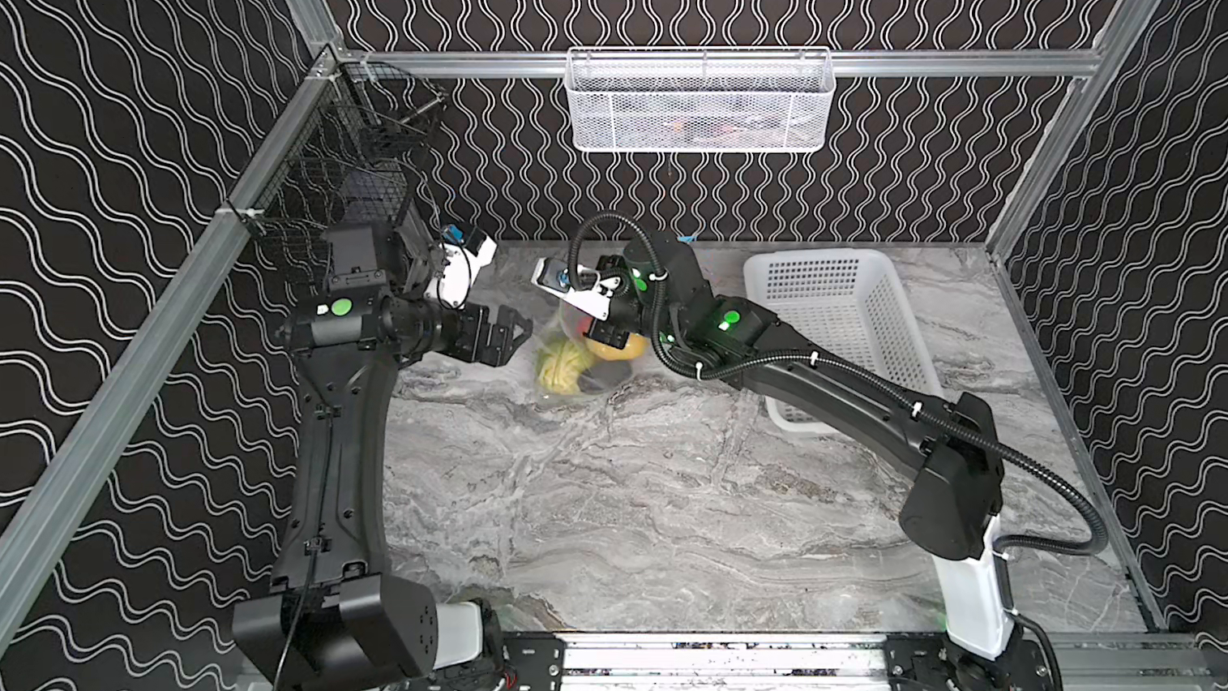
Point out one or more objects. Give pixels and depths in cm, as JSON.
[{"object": "aluminium left side bar", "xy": [201, 262], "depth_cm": 66.6}, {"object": "aluminium back horizontal bar", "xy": [349, 62], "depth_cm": 92.7}]
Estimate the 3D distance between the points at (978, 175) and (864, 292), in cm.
31.3
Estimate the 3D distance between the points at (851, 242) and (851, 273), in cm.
20.1
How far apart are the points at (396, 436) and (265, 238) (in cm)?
37.9
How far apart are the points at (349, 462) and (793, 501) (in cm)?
64.2
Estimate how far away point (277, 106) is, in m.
0.829
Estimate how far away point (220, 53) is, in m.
0.720
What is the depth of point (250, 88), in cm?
77.8
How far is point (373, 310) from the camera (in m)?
0.497
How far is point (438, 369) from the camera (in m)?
1.044
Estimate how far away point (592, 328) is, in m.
0.679
